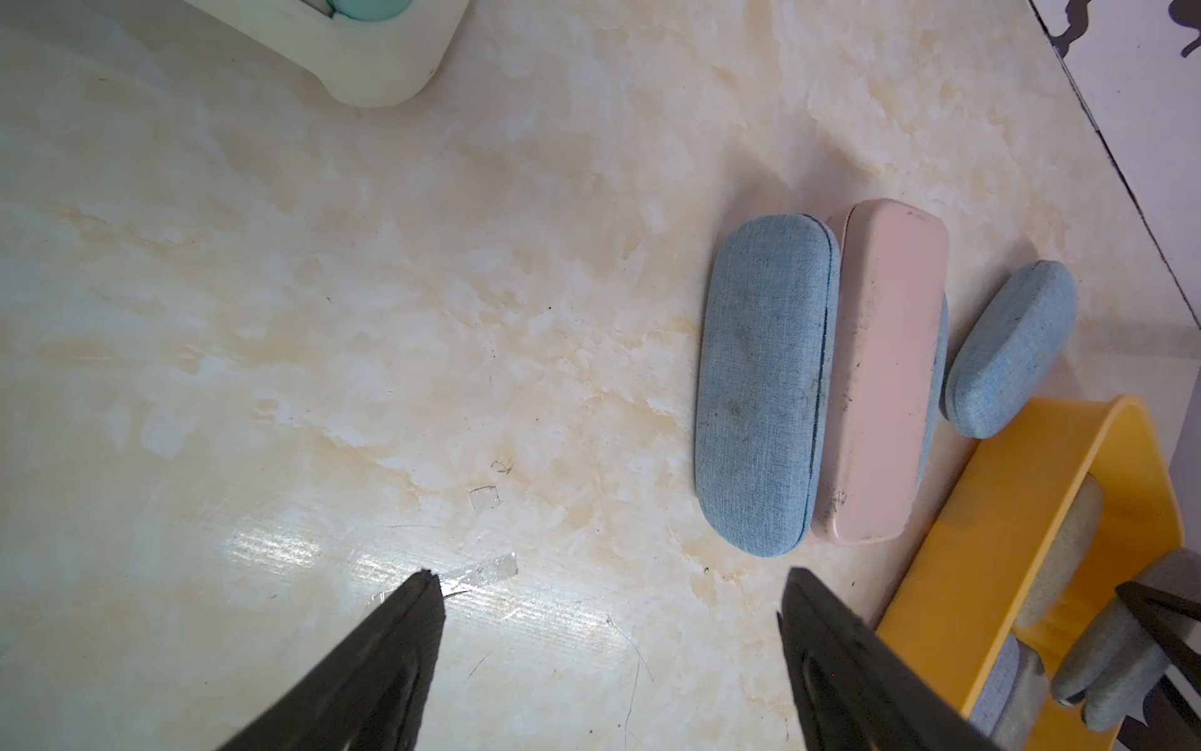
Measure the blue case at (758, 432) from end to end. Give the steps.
True span ≈ 15.1 cm
Endpoints: (746, 551), (781, 214)
Apparent span = √((781 − 746)² + (551 − 214)²) = 339 px
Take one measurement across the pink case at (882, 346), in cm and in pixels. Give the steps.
True span ≈ 15.7 cm
Endpoints: (872, 541), (891, 200)
Apparent span = √((891 − 872)² + (541 − 200)²) = 342 px
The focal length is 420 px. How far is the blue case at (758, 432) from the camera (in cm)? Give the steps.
Depth = focal length × true span ÷ apparent span = 420 × 15.1 ÷ 339 = 18.7 cm
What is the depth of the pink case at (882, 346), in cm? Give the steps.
Depth = focal length × true span ÷ apparent span = 420 × 15.7 ÷ 342 = 19.3 cm
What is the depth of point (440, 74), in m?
0.17
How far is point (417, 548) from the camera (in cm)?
18.4
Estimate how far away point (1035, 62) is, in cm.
33.8
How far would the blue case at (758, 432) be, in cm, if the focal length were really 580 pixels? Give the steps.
Depth = focal length × true span ÷ apparent span = 580 × 15.1 ÷ 339 = 25.8 cm
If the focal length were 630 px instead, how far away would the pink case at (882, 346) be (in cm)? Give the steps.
Depth = focal length × true span ÷ apparent span = 630 × 15.7 ÷ 342 = 28.9 cm
